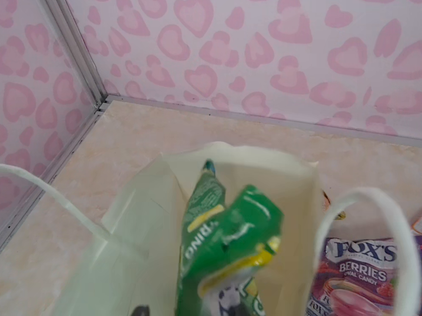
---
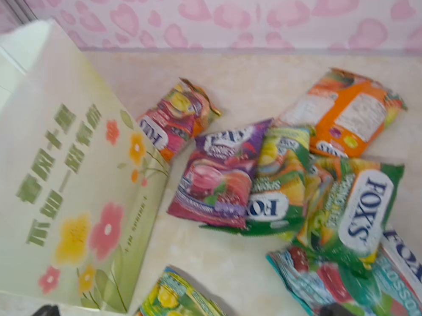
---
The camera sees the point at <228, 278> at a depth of 0.37 m.
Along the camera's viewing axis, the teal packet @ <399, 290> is 0.30 m out.
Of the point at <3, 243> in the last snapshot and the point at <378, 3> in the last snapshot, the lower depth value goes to the point at <3, 243> in the last snapshot.
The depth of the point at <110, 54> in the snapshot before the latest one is 0.64 m.
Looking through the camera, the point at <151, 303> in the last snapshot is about 0.35 m away.
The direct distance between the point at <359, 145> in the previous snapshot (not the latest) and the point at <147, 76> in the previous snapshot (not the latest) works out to 0.45 m.
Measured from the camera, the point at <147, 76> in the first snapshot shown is 0.65 m away.
